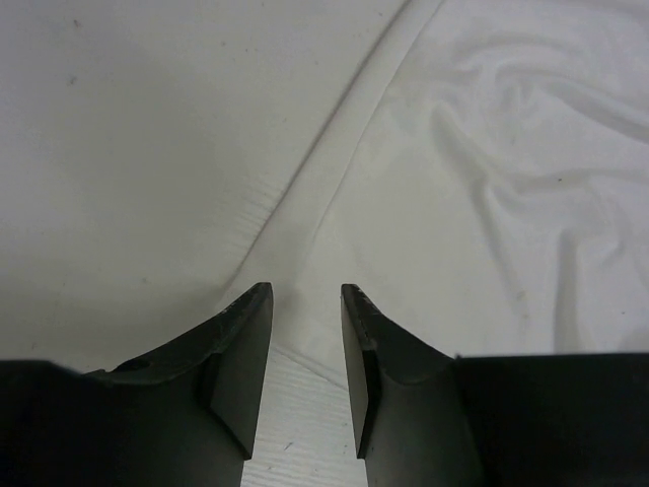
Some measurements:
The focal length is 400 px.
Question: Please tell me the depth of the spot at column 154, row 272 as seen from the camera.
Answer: 169 millimeters

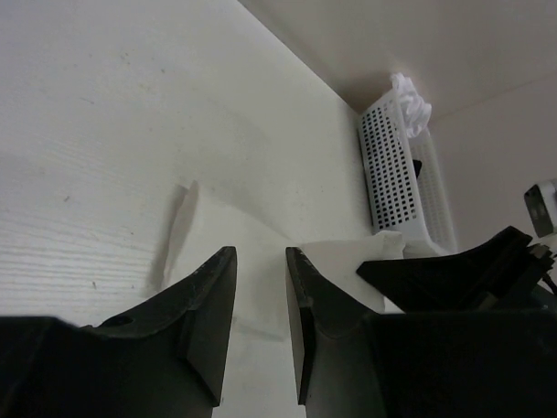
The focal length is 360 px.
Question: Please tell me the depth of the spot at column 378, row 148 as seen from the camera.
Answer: 707 millimeters

